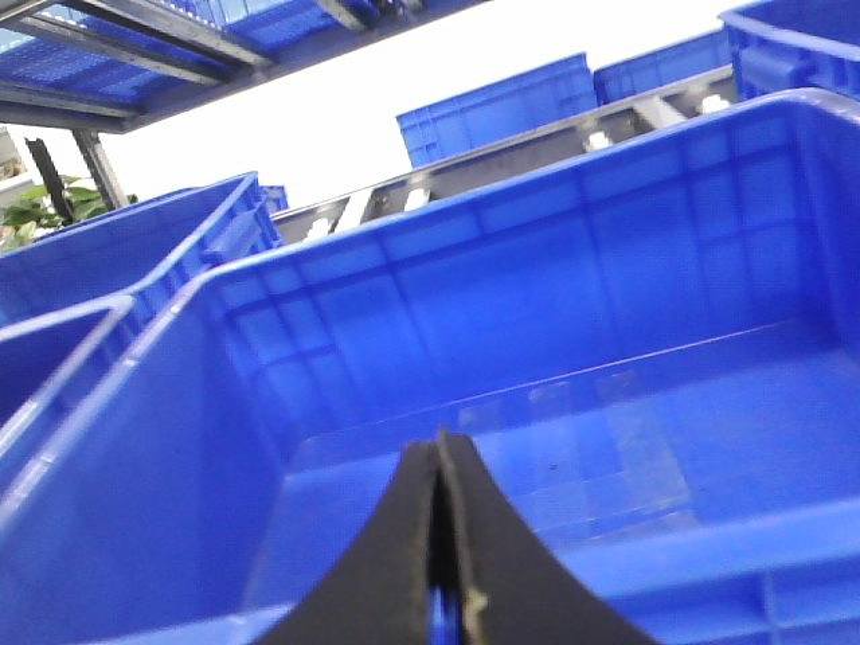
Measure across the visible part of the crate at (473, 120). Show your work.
Real size ~ 37.3 cm
Edge pixels: (406, 142), (592, 79)
Size in pixels = sqrt((592 - 406)**2 + (142 - 79)**2) = 196 px
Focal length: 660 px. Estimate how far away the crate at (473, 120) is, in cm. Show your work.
Depth = focal length * real size / size in pixels = 660 * 37.3 / 196 = 125.6 cm
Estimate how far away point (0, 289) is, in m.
0.838
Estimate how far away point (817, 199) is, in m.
0.387
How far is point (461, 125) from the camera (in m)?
1.292
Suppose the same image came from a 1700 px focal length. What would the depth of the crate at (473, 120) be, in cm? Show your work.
Depth = focal length * real size / size in pixels = 1700 * 37.3 / 196 = 323.5 cm
